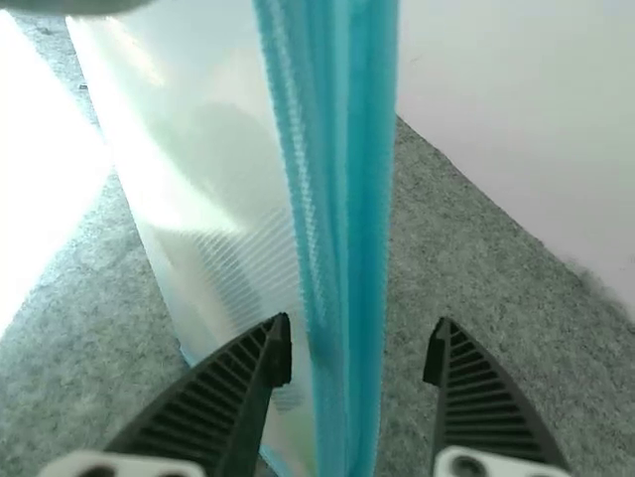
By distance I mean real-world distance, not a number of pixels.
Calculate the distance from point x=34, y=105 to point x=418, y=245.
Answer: About 0.276m
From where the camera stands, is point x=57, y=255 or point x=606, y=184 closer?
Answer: Point x=57, y=255
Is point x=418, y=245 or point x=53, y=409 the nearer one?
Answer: Point x=53, y=409
